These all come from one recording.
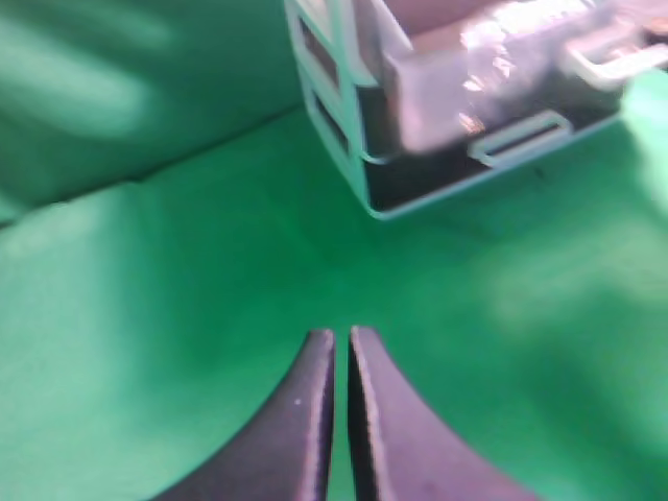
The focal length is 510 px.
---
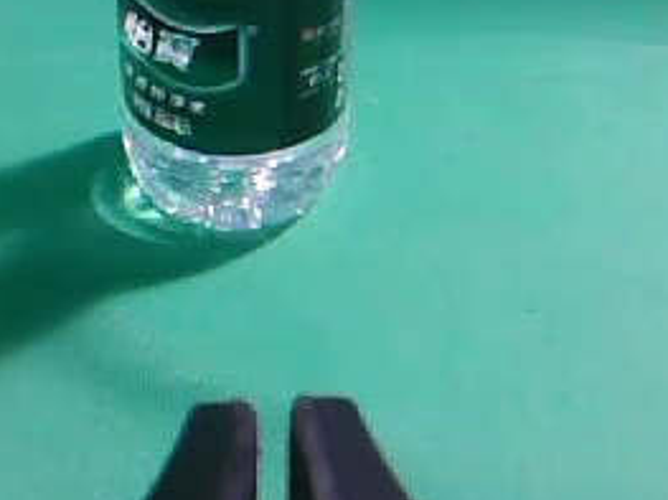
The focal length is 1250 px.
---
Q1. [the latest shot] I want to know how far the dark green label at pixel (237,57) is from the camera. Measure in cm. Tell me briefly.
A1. Around 28.0 cm.

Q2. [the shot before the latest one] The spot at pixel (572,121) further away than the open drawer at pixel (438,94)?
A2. Yes.

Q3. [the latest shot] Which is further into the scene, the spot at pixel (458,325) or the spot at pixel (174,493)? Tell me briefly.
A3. The spot at pixel (458,325) sits farther back.

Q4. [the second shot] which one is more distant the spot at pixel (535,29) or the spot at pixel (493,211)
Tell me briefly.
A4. Farther: the spot at pixel (535,29)

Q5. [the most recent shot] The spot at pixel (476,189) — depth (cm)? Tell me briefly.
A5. 35.1 cm or so.

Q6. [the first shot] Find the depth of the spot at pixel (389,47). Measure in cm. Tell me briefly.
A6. Depth: 41.5 cm.

